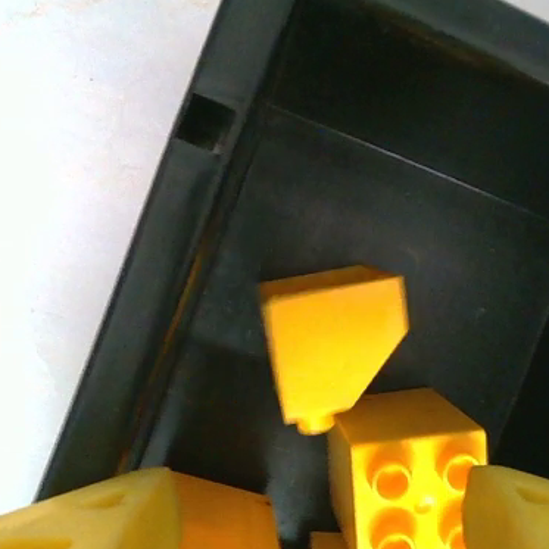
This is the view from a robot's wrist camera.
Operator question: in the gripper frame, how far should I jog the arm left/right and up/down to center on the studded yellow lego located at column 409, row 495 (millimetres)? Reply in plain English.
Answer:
The alignment correction needed for the studded yellow lego located at column 409, row 495 in the gripper's own frame is 21 millimetres right and 27 millimetres down.
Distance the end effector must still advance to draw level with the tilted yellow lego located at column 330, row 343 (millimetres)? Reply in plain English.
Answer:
The axial distance from the jaws to the tilted yellow lego located at column 330, row 343 is 45 millimetres.
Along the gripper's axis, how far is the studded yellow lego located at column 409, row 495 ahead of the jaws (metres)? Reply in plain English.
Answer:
The fingertips would draw level with the studded yellow lego located at column 409, row 495 after a forward move of 0.026 metres.
